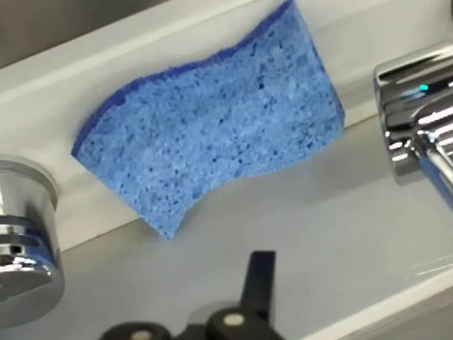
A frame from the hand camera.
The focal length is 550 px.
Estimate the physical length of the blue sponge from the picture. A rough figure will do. 0.10 m
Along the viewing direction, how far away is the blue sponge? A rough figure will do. 0.24 m
